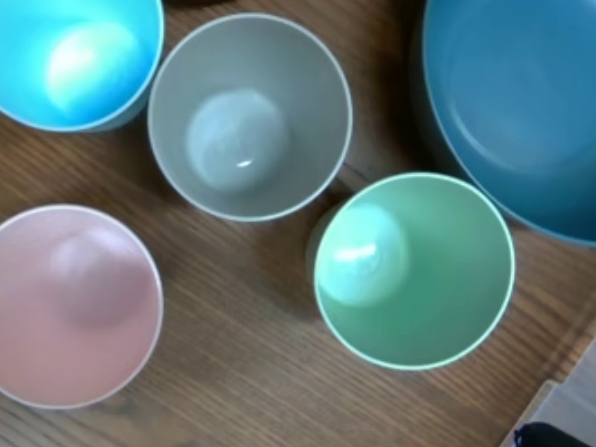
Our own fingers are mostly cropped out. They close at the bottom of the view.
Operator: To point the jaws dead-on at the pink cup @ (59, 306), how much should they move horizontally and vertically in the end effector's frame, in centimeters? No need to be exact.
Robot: Left 8 cm; down 9 cm.
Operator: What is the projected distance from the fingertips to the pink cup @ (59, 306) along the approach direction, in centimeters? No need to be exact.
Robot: 18 cm.
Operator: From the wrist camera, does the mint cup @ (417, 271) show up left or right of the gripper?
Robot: Right.
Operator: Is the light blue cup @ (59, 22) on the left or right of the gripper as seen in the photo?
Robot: Left.
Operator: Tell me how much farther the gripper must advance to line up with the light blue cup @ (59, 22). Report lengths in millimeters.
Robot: 228 mm.
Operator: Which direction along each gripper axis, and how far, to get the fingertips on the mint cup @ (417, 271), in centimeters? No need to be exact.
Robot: Right 10 cm; down 8 cm; forward 19 cm.
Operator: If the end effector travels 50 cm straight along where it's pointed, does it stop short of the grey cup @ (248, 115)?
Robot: No.
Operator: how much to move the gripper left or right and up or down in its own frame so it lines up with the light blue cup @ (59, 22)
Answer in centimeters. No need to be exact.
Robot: Left 8 cm; up 4 cm.
